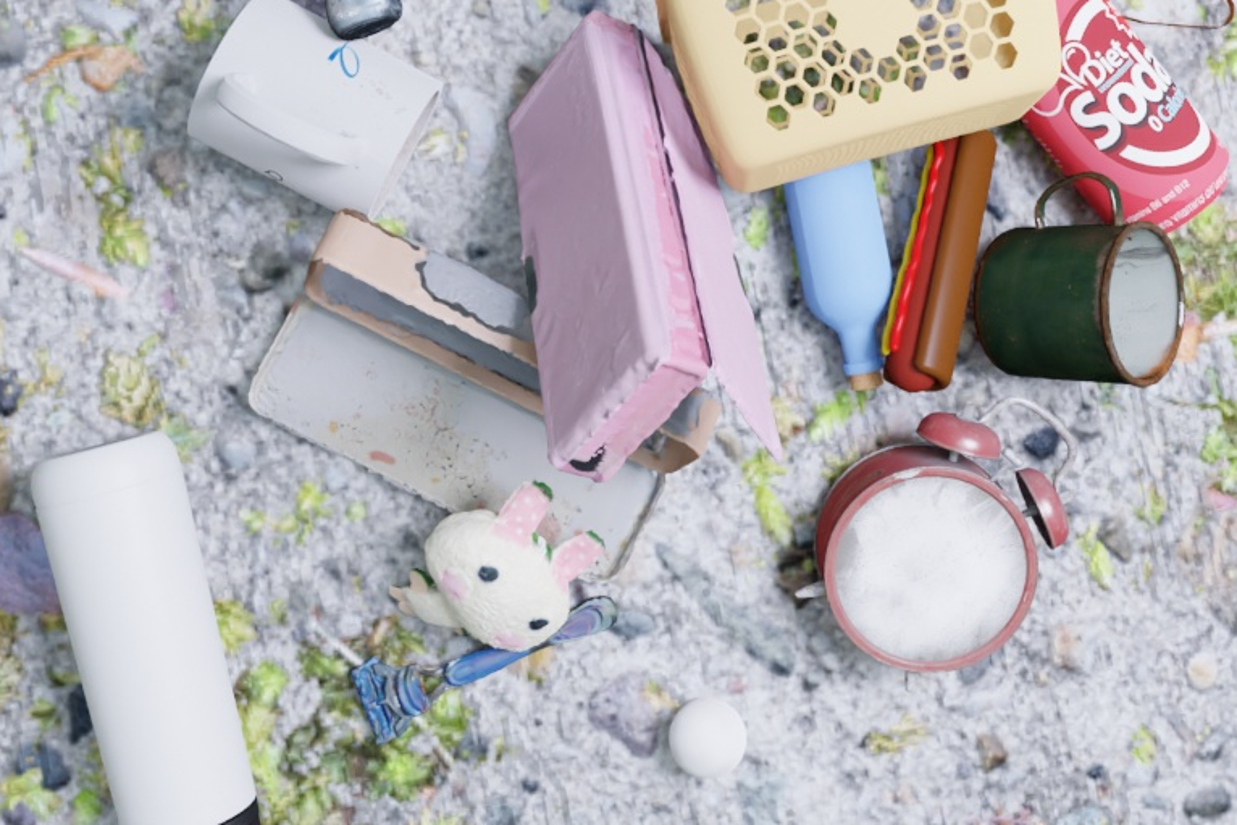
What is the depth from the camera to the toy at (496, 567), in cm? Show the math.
Edge pixels: (540, 484), (441, 626)
Physical size parallel to the image plane ≈ 8.7 cm
Size in pixels = √((540 - 441)² + (626 - 484)²) = 173 px
Focal length ≈ 1480 px
Depth = focal length · physical size / size in pixels = 1480 · 8.7 / 173 = 74.4 cm
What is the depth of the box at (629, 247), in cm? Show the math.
Edge pixels: (593, 12), (650, 437)
Physical size parallel to the image plane ≈ 20.6 cm
Size in pixels = √((650 - 593)² + (437 - 12)²) = 429 px
Depth = focal length · physical size / size in pixels = 1480 · 20.6 / 429 = 71.1 cm
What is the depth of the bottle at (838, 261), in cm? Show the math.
Edge pixels: (825, 172), (869, 388)
Physical size parallel to the image plane ≈ 11.8 cm
Size in pixels = √((869 - 825)² + (388 - 172)²) = 220 px
Depth = focal length · physical size / size in pixels = 1480 · 11.8 / 220 = 79.4 cm
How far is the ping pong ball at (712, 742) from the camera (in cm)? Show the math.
Edge pixels: (707, 696), (707, 779)
Physical size parallel to the image plane ≈ 4.3 cm
Size in pixels = 779 - 696 = 83 px
Depth = focal length · physical size / size in pixels = 1480 · 4.3 / 83 = 76.7 cm
